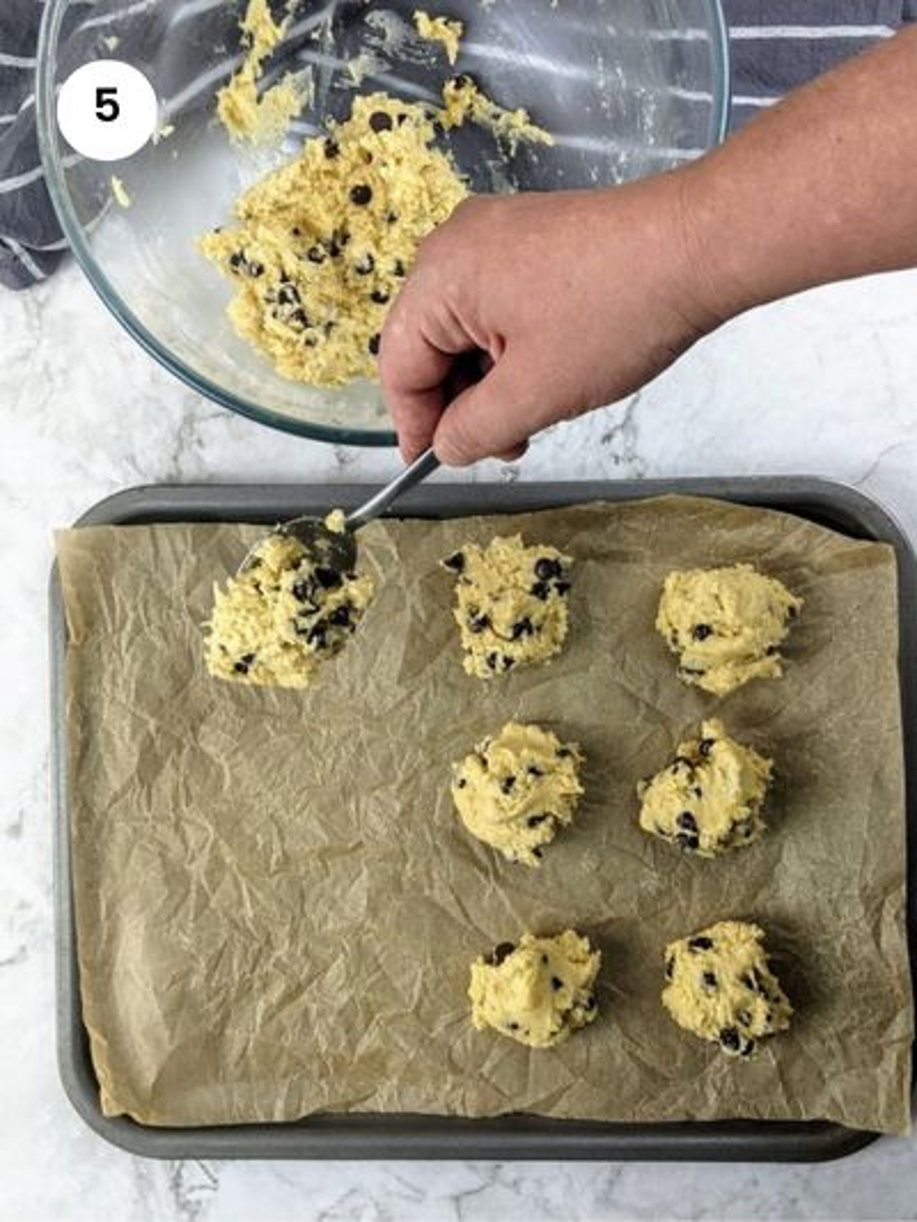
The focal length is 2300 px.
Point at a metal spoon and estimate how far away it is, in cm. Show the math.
Position in the image: (347, 539)
Edges: (239, 574), (439, 464)
Size in pixels = √((439 − 239)² + (574 − 464)²) = 228 px
True size ≈ 9.3 cm
Distance from the camera = focal length × true size / size in pixels = 2300 × 9.3 / 228 = 93.8 cm
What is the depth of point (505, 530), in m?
0.986
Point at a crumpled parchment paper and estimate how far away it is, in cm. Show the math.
Position in the image: (374, 870)
Edges: (79, 842), (904, 835)
Size in pixels = √((904 − 79)² + (842 − 835)²) = 825 px
True size ≈ 35.2 cm
Distance from the camera = focal length × true size / size in pixels = 2300 × 35.2 / 825 = 98.1 cm
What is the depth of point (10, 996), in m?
1.002
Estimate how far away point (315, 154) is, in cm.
94.6
